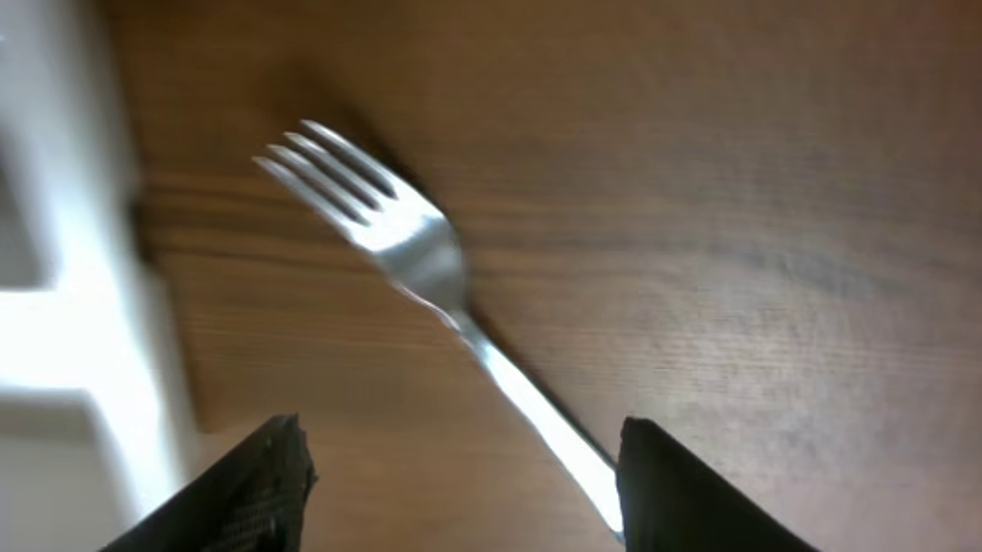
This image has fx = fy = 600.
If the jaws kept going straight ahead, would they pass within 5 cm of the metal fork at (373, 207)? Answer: yep
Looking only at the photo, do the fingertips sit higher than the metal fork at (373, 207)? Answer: nope
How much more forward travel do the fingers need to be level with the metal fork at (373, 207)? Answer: 8.8 cm
